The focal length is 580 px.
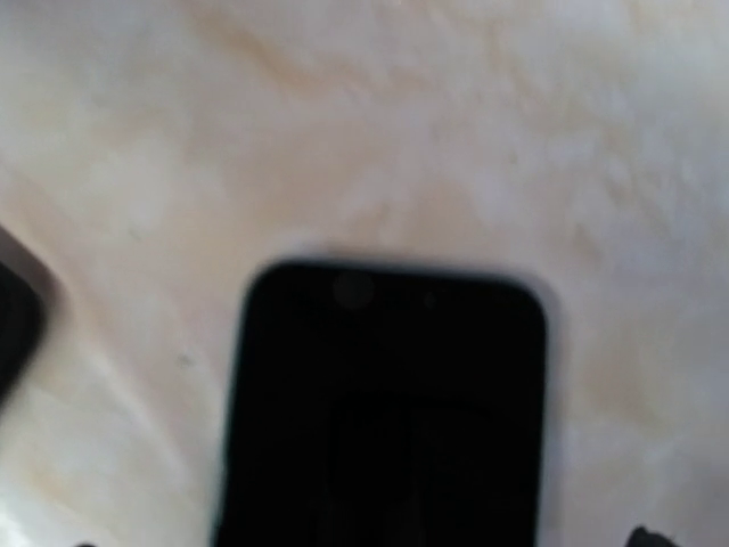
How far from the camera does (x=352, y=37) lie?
0.544 feet

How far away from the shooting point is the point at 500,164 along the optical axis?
153mm

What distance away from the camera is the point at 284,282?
0.142m

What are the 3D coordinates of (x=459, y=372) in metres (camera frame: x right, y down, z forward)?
(0.023, 0.023, 0.133)

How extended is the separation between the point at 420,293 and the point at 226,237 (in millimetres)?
51

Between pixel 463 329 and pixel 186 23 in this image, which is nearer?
pixel 463 329

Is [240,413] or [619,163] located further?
[619,163]

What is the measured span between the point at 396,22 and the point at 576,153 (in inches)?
2.61

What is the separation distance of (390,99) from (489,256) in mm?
53

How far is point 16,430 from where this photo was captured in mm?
132

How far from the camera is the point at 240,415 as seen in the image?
13.2 centimetres

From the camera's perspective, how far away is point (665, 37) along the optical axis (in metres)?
0.167

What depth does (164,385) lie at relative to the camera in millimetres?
135

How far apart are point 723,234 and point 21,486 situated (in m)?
0.198

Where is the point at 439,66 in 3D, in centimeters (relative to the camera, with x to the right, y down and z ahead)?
(2.3, -6.0, 16.2)

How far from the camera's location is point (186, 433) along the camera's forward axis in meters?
0.132

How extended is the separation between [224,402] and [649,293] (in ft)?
0.363

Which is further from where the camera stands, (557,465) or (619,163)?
(619,163)

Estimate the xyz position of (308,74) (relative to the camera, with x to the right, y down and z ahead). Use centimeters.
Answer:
(-1.5, -5.7, 16.2)

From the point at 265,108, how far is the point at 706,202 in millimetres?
128

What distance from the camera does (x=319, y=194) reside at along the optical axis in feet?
0.492
